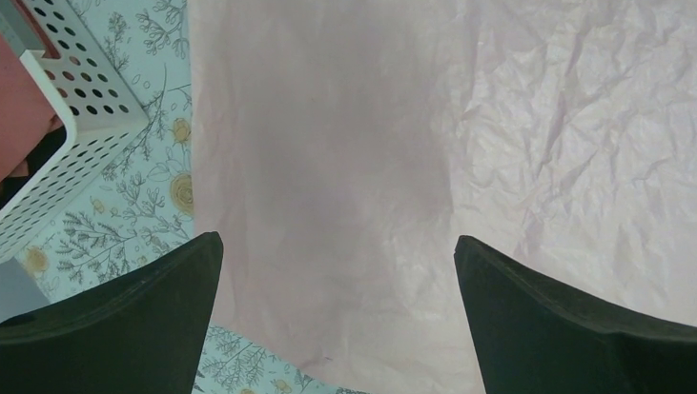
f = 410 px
For this image, determine the depth of point (298, 242). A rough figure will do.
13 inches
In this image, which is closer: point (323, 391) or point (471, 228)?
Point (471, 228)
Nearer to camera: point (119, 296), or point (680, 207)?
Point (119, 296)
How far does the camera sit from point (375, 13)? A rough figure will do.
11 inches
the depth at point (15, 199)? A rough figure will do.
12 inches
